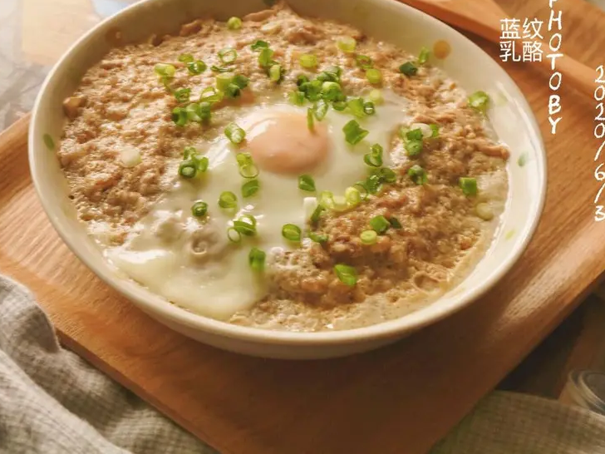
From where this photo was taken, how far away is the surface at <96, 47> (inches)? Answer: The camera is 18.0 inches from the surface at <96, 47>.
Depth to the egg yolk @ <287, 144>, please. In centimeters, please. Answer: That's 42.8 centimeters.
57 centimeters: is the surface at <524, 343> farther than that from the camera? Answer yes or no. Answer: No.
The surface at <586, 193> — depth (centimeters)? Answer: Close to 46.9 centimeters.
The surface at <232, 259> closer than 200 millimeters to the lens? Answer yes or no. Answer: No.
